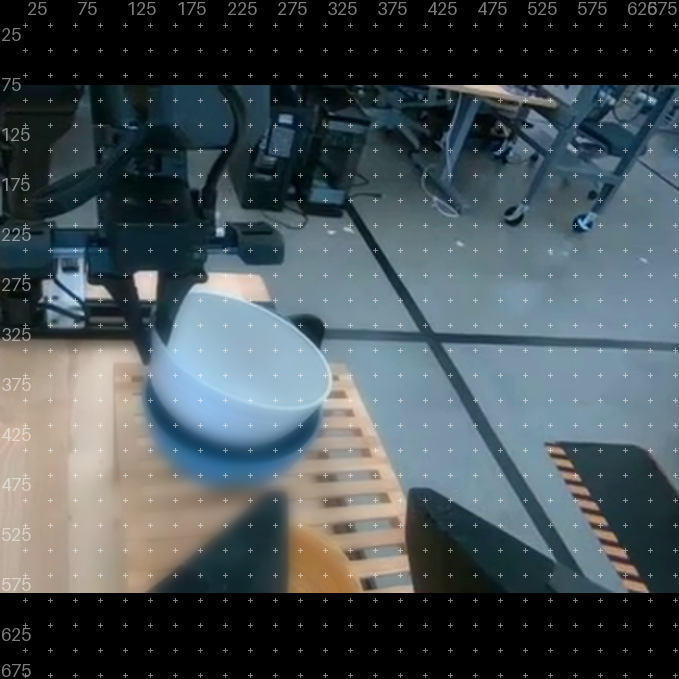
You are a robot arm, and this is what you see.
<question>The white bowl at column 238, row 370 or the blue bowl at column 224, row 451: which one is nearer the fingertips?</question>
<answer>blue bowl</answer>
